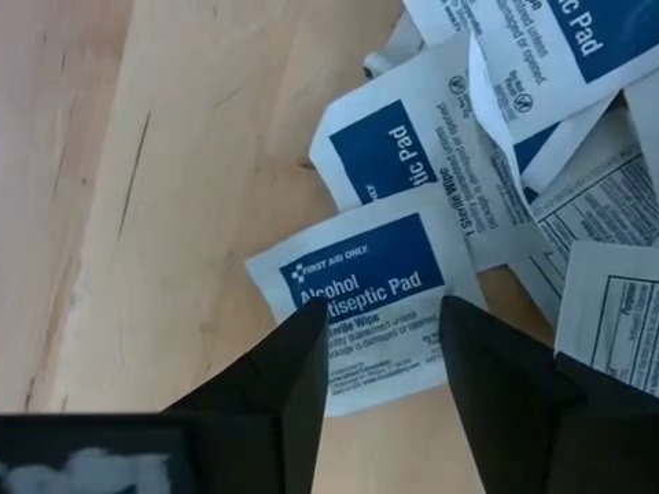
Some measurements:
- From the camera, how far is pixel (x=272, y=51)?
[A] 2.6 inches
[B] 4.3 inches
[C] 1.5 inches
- B
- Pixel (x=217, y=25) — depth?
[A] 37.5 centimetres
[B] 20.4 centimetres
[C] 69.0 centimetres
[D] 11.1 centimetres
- D
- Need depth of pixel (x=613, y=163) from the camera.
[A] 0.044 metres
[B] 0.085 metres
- B
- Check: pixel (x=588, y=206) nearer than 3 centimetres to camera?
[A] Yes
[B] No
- B
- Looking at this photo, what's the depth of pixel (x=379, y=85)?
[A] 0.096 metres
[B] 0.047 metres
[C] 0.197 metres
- A
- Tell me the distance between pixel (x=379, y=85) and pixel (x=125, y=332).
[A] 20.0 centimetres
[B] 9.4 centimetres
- B
